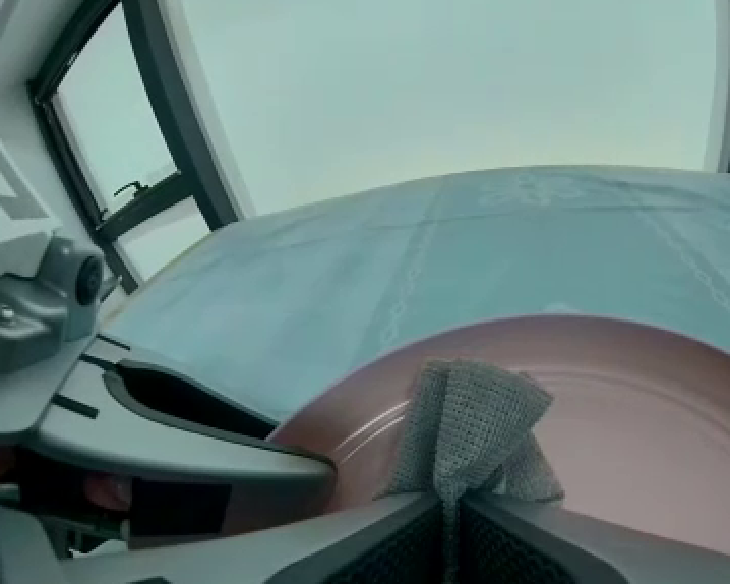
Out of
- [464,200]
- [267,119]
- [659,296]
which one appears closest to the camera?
[659,296]

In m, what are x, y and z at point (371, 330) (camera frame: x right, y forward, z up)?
(0.004, 0.226, -0.028)

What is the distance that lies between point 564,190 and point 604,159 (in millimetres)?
546

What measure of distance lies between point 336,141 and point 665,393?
3.329 ft

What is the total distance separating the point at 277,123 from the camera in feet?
3.168

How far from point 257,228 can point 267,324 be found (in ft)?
1.352

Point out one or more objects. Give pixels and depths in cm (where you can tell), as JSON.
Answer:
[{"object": "grey mesh cloth", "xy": [464, 426]}, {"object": "plate", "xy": [716, 458], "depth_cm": 5.8}]

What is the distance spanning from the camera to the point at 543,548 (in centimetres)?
4.6

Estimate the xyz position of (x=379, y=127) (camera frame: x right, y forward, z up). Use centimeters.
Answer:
(2.4, 87.0, 47.8)

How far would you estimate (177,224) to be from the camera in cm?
124.2

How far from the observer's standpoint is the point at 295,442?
0.127m

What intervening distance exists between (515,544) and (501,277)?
204mm

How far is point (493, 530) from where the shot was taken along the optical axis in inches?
2.62

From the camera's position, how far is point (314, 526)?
74 millimetres

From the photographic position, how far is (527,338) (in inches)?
5.15

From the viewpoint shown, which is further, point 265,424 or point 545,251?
point 545,251

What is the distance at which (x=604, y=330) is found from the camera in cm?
11.3

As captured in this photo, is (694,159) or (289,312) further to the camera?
(694,159)
